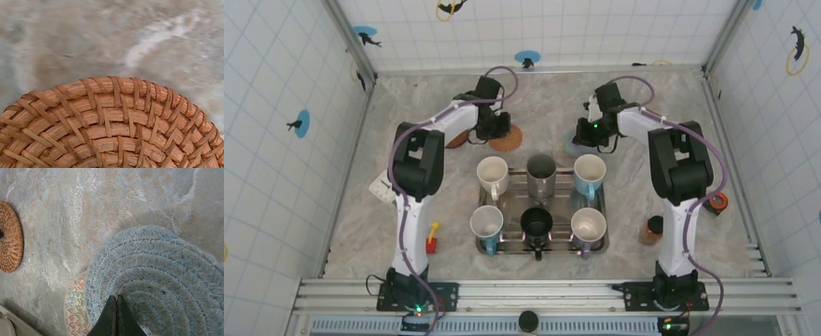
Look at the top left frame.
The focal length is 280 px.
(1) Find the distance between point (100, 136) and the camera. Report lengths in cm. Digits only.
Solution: 8.8
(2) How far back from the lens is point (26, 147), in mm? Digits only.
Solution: 86
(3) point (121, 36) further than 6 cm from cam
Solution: yes
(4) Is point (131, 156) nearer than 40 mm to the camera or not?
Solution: no
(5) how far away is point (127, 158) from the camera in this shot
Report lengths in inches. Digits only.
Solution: 3.6
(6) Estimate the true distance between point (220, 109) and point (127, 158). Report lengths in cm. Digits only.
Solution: 4.6
